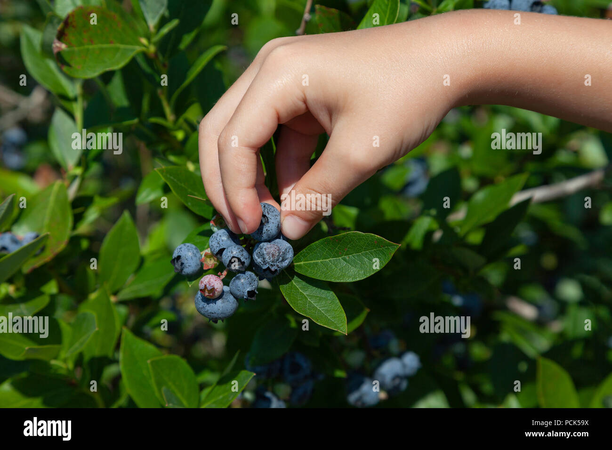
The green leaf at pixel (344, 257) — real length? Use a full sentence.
The maximum extent of the green leaf at pixel (344, 257) is roughly 0.041 m.

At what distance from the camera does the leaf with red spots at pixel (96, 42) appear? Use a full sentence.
The distance between the lens and the leaf with red spots at pixel (96, 42) is 0.267 m.

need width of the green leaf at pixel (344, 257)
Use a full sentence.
To grasp the green leaf at pixel (344, 257), the gripper must open about 0.018 m.

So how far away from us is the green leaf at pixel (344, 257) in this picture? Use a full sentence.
The camera sees the green leaf at pixel (344, 257) at a depth of 0.228 m.

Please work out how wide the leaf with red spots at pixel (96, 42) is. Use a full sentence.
The true width of the leaf with red spots at pixel (96, 42) is 0.031 m.

